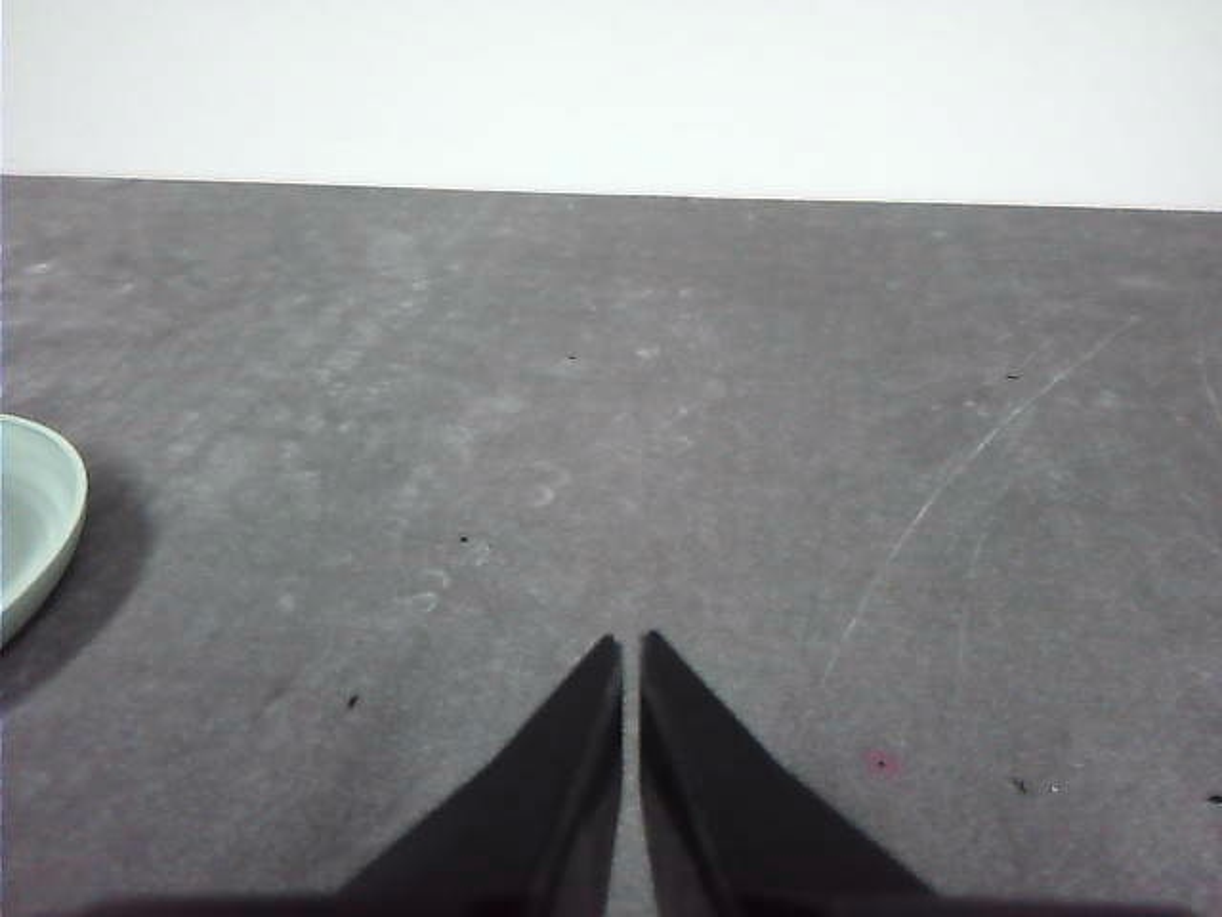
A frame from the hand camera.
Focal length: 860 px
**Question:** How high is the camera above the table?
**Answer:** It's 0.210 metres up.

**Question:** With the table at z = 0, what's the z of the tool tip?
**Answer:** I'd estimate 0.117 metres.

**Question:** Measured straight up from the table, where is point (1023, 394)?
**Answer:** Its height is 0.000 metres.

